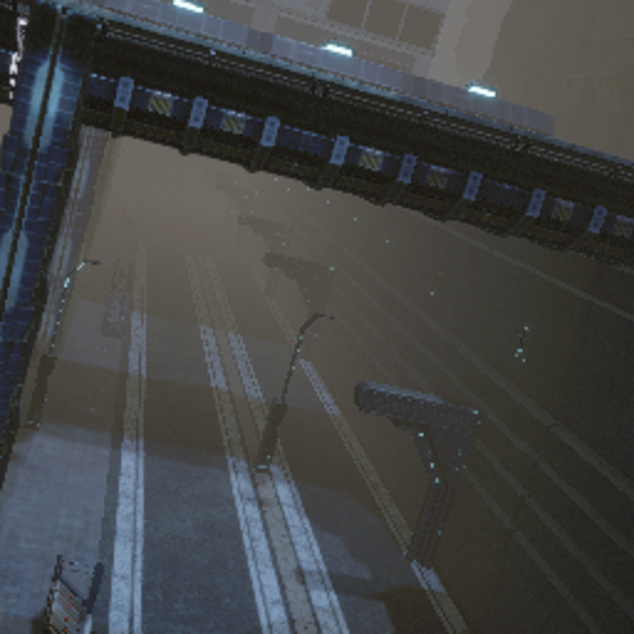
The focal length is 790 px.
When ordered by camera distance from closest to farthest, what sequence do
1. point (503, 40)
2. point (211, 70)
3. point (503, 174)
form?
point (211, 70) < point (503, 174) < point (503, 40)

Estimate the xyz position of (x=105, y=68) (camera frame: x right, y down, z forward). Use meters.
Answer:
(-3.80, -4.46, 13.58)

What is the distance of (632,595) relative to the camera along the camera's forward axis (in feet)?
52.5

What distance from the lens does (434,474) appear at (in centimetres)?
2318

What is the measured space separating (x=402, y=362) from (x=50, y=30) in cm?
1913

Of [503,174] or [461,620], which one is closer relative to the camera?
[503,174]

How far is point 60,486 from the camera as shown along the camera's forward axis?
71.4ft

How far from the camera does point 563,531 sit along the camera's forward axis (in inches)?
737

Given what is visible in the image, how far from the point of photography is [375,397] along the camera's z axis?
21.9 meters

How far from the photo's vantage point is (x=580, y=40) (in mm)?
50897

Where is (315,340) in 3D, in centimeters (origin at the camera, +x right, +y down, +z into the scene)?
(-21, 107, 4030)

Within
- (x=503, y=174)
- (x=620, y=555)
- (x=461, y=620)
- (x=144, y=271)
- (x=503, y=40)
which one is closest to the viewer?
(x=503, y=174)

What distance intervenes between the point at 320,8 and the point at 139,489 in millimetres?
39183

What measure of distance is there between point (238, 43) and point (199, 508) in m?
15.8

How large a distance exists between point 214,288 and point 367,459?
2279cm

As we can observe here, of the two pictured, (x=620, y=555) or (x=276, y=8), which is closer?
(x=620, y=555)

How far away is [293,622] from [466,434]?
7088 millimetres

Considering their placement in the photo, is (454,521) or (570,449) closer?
(570,449)

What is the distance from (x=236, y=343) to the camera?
40.0 metres

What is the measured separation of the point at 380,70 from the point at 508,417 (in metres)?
14.2

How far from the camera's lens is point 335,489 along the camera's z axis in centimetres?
2702

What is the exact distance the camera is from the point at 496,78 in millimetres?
59667

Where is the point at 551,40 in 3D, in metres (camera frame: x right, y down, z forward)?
(15.94, -19.20, 55.05)
